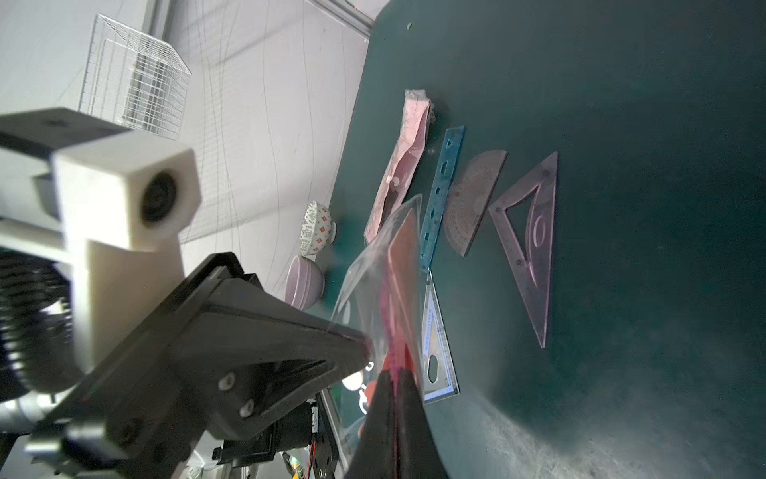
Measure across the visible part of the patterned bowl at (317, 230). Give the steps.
Actual span ≈ 9.8 cm
Edge pixels: (313, 254), (323, 206)
Span in pixels = sqrt((323 - 313)^2 + (254 - 206)^2) = 49 px
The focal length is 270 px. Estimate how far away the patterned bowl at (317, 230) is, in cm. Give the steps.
Distance from the camera = focal length * actual span / span in pixels = 270 * 9.8 / 49 = 54.0 cm
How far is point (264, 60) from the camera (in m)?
0.58
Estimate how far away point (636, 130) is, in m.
0.17
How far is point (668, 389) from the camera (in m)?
0.13
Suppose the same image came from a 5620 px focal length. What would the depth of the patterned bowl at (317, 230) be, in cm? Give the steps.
Distance from the camera = focal length * actual span / span in pixels = 5620 * 9.8 / 49 = 1124.0 cm
